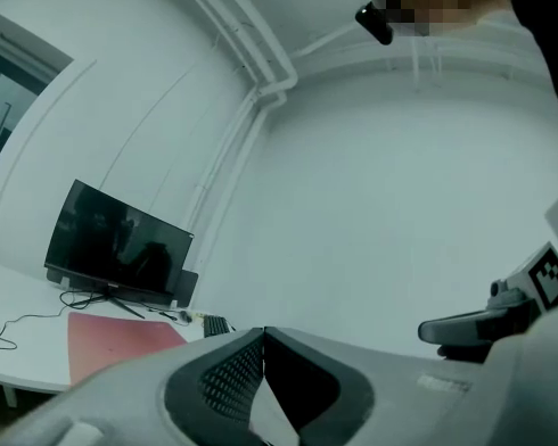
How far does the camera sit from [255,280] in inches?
45.22

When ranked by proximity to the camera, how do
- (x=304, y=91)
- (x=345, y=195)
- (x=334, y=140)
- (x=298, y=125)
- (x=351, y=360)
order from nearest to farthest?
1. (x=351, y=360)
2. (x=345, y=195)
3. (x=334, y=140)
4. (x=298, y=125)
5. (x=304, y=91)

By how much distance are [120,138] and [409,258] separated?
170.4 cm

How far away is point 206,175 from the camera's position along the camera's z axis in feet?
3.695

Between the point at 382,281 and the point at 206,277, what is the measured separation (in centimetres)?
116.8

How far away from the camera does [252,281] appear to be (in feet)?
3.783

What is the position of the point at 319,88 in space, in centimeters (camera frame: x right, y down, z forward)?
(51.9, -168.8, 188.1)

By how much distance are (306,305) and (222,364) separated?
0.995m

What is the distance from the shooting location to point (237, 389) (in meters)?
0.062

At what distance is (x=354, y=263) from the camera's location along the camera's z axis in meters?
0.926

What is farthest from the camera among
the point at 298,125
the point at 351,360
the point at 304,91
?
the point at 304,91

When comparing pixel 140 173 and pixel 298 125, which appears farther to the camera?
pixel 298 125

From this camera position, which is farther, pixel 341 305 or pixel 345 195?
pixel 345 195

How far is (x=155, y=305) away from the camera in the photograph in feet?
2.539

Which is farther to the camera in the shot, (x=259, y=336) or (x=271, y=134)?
(x=271, y=134)

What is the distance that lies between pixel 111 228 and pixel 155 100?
2.783ft

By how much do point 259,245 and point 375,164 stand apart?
102.1 centimetres

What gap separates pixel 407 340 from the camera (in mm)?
634

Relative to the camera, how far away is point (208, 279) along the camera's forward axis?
1203 mm

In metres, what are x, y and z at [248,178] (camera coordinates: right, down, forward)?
(-0.275, -0.420, 1.567)

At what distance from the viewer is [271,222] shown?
130.7 centimetres

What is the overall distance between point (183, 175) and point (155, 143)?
0.274 m

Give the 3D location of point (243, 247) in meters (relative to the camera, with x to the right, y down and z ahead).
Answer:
(-0.283, 0.192, 1.324)
